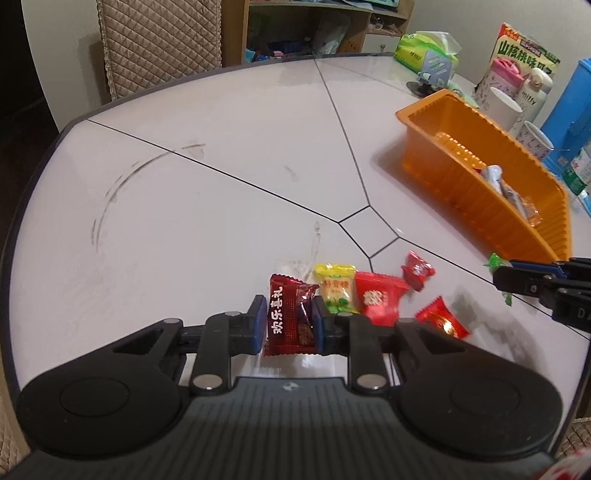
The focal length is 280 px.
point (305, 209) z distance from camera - 26.6 cm
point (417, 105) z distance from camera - 29.3 cm
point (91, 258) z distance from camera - 20.4 cm
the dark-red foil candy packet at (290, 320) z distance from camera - 13.8 cm
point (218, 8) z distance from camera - 69.6 cm
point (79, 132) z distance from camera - 29.0 cm
